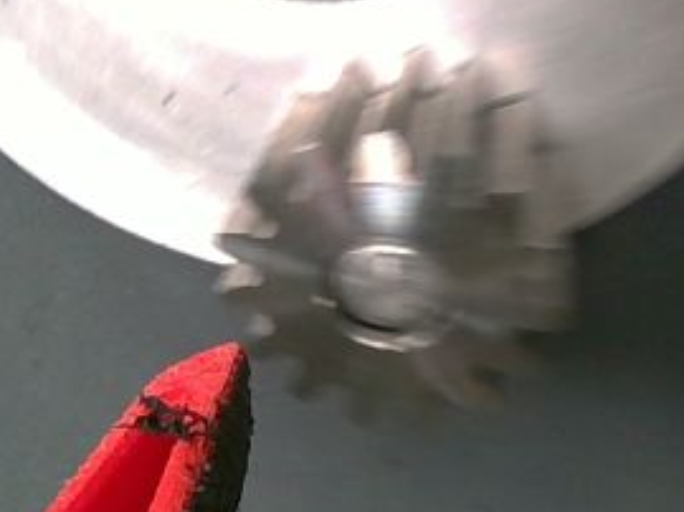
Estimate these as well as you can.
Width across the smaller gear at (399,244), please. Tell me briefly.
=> About 40mm.
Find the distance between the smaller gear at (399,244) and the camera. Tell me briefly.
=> Depth: 111mm.
